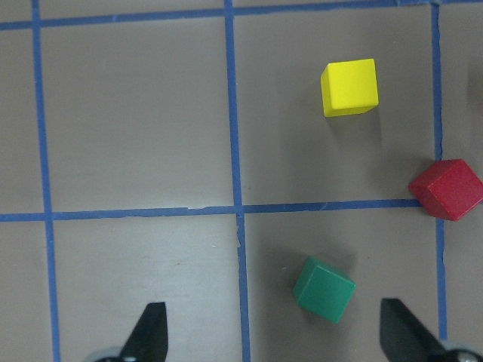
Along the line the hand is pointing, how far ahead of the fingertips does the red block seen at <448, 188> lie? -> 0.215 metres
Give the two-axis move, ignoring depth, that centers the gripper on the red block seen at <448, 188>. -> right by 0.203 metres; up by 0.027 metres
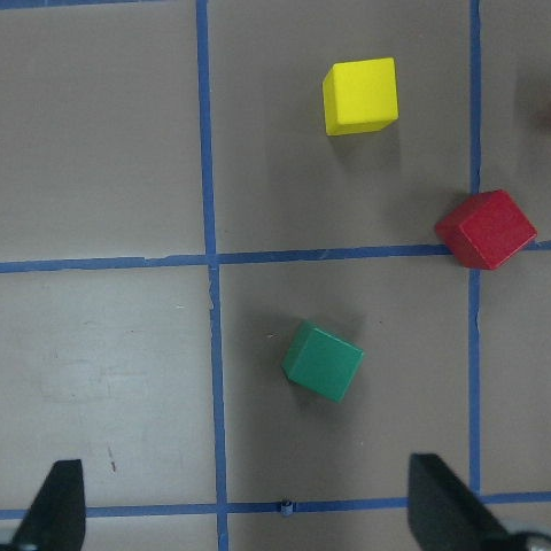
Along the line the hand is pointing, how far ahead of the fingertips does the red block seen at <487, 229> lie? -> 0.288 metres
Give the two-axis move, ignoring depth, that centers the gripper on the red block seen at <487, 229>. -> right by 0.221 metres; up by 0.066 metres
